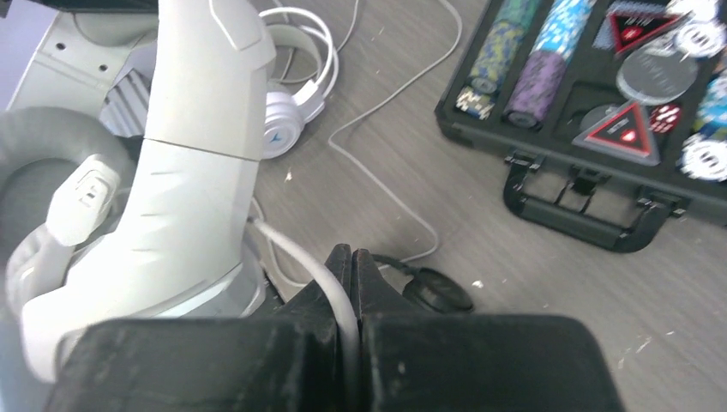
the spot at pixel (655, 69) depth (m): 0.340
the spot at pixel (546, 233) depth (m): 0.388
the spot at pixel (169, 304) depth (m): 0.138
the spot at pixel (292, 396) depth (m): 0.035
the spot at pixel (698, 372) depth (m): 0.322
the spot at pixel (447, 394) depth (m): 0.030
